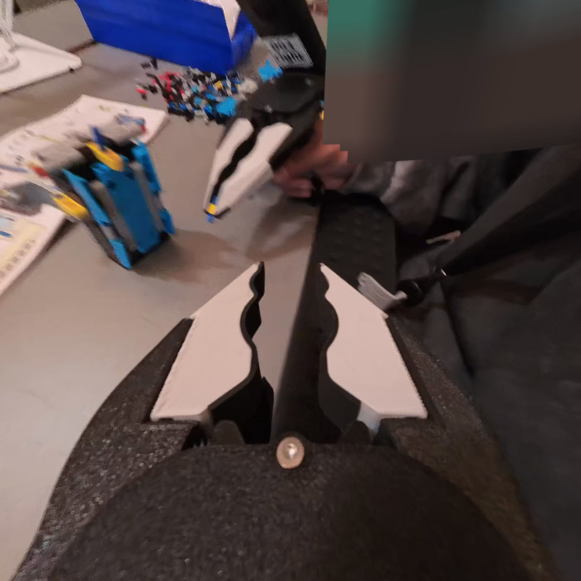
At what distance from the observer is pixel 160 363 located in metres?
0.076

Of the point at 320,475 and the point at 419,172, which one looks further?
the point at 419,172

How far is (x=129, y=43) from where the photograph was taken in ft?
1.601

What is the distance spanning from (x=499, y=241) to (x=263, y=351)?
0.773ft

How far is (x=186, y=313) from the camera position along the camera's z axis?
0.239 metres

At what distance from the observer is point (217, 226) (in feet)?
0.985

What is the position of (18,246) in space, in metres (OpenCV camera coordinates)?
(-0.258, -0.042, 0.241)

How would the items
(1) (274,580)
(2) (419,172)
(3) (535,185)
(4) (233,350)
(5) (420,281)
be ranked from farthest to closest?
(2) (419,172)
(5) (420,281)
(3) (535,185)
(4) (233,350)
(1) (274,580)

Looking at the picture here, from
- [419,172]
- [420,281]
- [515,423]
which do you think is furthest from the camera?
[419,172]

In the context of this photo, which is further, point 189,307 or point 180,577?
point 189,307

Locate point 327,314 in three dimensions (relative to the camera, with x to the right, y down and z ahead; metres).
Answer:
(0.016, 0.010, 0.106)

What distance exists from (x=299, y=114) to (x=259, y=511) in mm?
268

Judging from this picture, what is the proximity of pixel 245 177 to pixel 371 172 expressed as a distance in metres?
0.164

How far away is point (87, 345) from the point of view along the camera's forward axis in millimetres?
211

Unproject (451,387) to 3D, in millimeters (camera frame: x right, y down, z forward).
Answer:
(44, 27, 69)

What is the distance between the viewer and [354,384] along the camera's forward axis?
7.0cm

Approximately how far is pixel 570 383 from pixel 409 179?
246 millimetres

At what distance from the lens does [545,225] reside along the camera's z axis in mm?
201

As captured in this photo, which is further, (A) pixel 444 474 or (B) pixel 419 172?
(B) pixel 419 172

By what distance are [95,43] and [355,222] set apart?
2.097ft

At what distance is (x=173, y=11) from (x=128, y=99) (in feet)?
0.594

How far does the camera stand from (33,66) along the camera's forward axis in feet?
1.345

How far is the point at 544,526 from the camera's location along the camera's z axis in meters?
0.136
